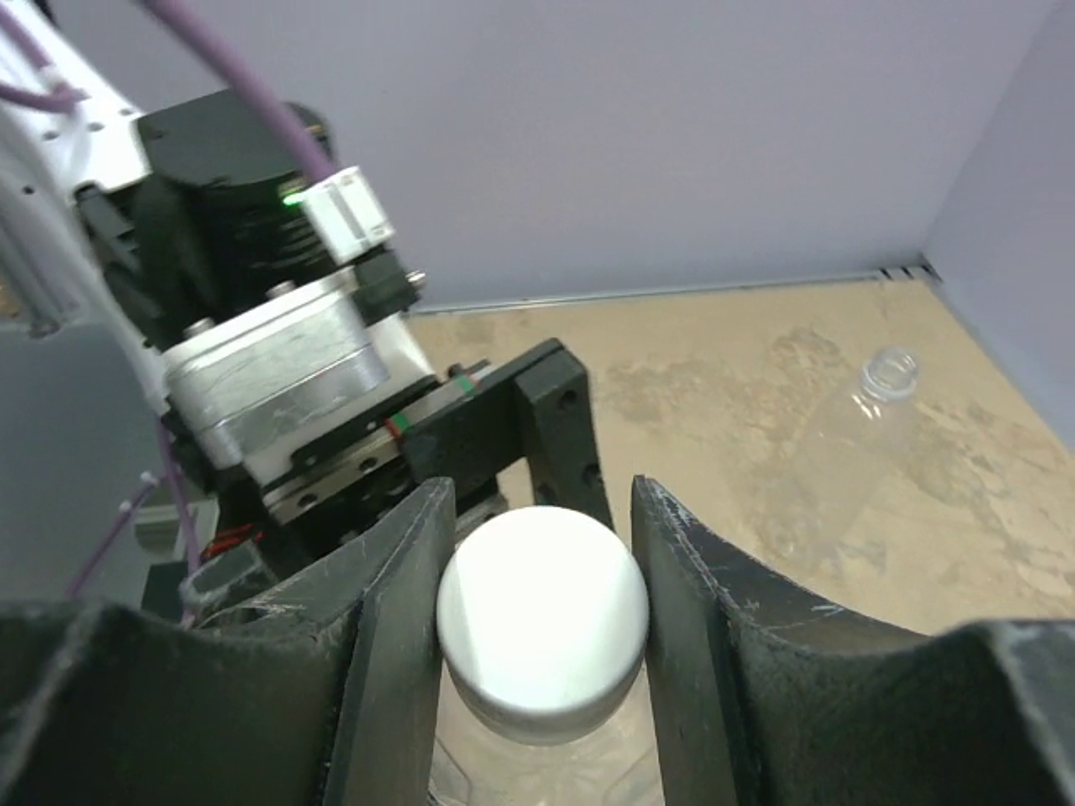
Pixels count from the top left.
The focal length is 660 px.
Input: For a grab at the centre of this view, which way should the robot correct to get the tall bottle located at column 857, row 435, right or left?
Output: right
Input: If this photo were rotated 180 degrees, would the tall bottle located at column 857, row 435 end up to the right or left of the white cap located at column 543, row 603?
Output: left
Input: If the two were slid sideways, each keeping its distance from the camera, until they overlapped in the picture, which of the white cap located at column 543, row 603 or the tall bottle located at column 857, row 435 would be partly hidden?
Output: the tall bottle
